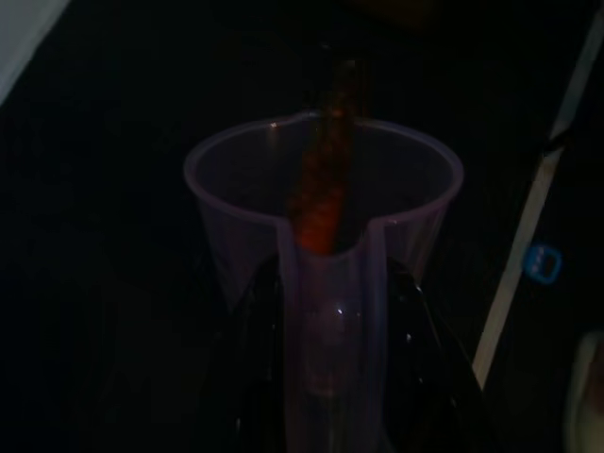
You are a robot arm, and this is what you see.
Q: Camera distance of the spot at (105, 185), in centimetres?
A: I'd estimate 47.5 cm.
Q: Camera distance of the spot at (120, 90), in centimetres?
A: I'd estimate 50.7 cm.
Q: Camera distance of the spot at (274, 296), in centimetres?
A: I'd estimate 7.8 cm.
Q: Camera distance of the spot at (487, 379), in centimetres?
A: I'd estimate 51.5 cm.
